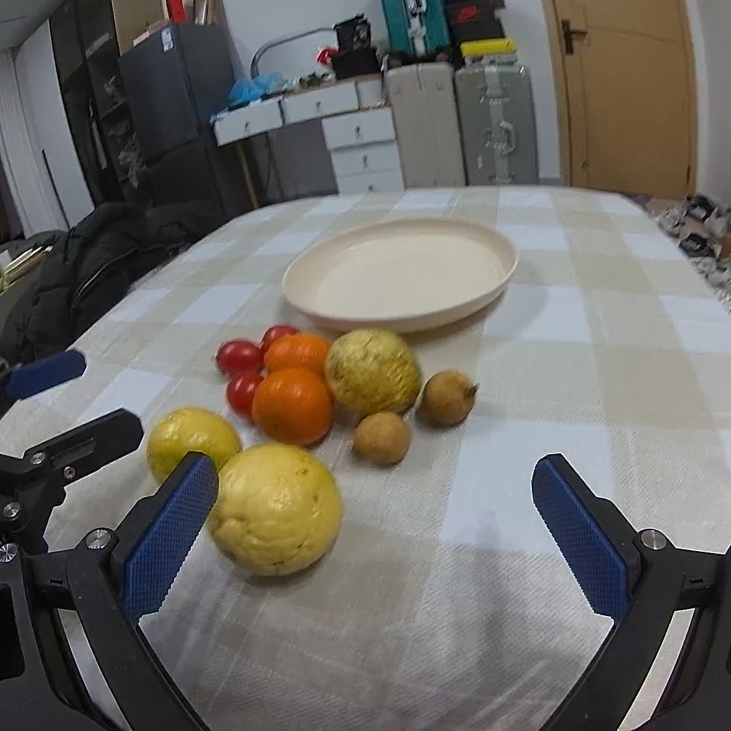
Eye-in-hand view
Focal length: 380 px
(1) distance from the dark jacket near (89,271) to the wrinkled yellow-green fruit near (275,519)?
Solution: That's roughly 82.5 centimeters.
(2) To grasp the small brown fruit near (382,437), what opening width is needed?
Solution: Just about 2.6 centimeters.
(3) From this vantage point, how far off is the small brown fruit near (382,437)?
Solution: Maybe 17.0 centimeters.
